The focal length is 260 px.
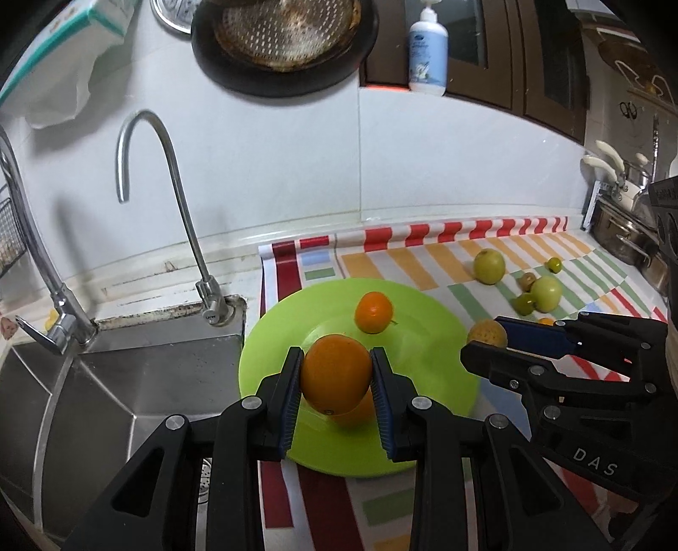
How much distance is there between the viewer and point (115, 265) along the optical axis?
32.4cm

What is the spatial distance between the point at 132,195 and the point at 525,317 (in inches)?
22.37

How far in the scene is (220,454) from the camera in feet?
0.173

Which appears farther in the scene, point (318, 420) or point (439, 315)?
point (439, 315)

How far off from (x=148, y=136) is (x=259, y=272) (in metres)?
0.265

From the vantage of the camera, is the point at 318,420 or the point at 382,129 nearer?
the point at 318,420

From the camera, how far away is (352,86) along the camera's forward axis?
0.870 feet

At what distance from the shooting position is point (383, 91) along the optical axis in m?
0.275

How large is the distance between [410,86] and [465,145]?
0.131m

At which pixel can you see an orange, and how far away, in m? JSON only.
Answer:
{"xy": [336, 374], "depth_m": 0.096}

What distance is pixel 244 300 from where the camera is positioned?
0.330 m

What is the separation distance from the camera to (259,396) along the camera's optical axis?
0.277 feet

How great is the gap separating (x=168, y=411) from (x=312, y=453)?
17.3cm

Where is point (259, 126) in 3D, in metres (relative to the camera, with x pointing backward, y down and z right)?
(-0.276, -0.207, -0.097)

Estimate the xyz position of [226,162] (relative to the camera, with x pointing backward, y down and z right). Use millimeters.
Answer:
(-294, -166, -145)

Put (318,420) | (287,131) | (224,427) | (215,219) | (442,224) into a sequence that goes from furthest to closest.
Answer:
1. (442,224)
2. (215,219)
3. (287,131)
4. (318,420)
5. (224,427)

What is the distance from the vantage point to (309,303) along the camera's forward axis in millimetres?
290

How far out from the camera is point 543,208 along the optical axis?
0.453m
